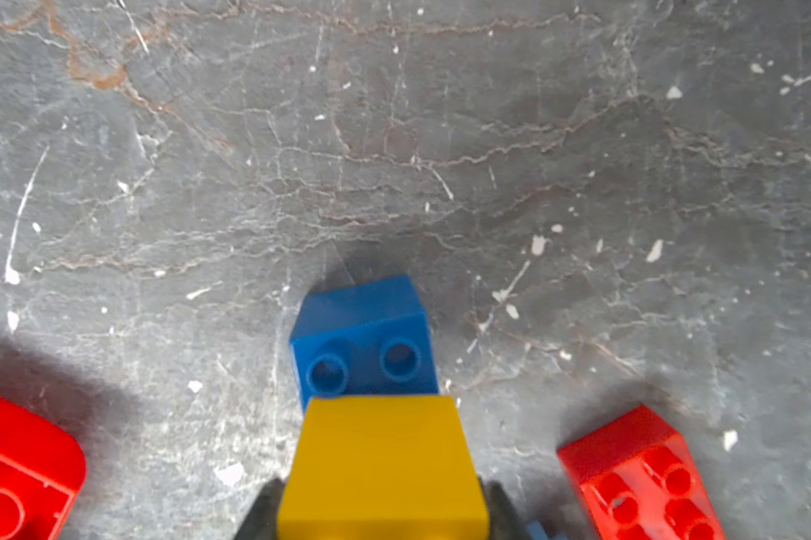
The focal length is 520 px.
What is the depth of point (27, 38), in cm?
14.5
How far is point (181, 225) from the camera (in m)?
0.150
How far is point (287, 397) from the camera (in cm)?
15.5
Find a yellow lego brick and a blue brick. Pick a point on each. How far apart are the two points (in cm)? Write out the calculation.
Yellow lego brick: pixel (385, 522), depth ≈ 7.1 cm
Blue brick: pixel (359, 336), depth ≈ 11.9 cm
Gap across the image ≈ 1.5 cm
Depth gap = 11.9 - 7.1 = 4.8 cm
Distance = sqrt(gap across the image^2 + depth gap^2) = sqrt(1.5^2 + 4.8^2) = 5.0 cm
